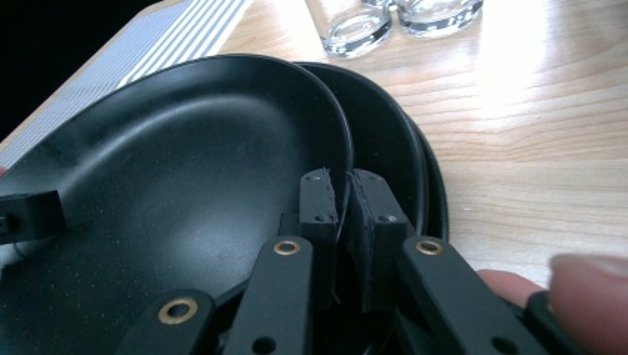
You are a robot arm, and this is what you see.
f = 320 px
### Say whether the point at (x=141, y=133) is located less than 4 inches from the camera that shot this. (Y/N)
N.

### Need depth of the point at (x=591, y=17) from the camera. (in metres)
0.182 metres.

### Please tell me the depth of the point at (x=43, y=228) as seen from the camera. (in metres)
0.158 metres.

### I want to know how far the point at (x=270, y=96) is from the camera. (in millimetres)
189 millimetres.

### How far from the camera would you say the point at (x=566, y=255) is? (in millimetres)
114 millimetres.

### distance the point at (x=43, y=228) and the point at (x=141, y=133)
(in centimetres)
8.1 centimetres.

